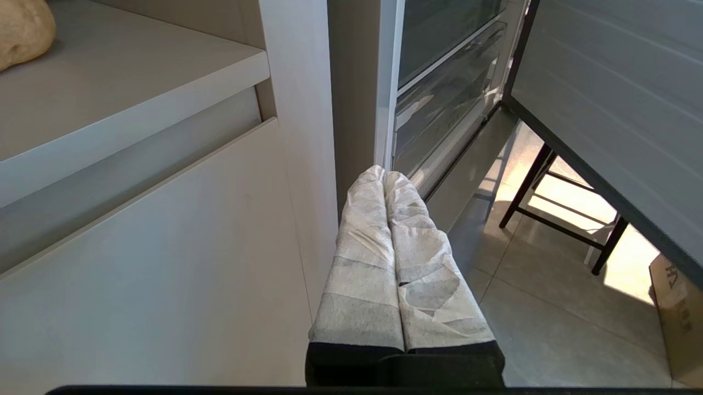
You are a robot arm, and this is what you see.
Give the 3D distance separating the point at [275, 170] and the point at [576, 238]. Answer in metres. I'd say 1.579 m.
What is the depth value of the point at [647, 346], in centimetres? Maybe 118.7 cm.
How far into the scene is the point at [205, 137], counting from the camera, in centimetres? 25.2 cm, roughly.
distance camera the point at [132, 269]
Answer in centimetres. 23.0 cm from the camera.
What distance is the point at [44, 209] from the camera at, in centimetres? 18.5 cm or so.
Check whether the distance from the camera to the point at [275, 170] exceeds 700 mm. no
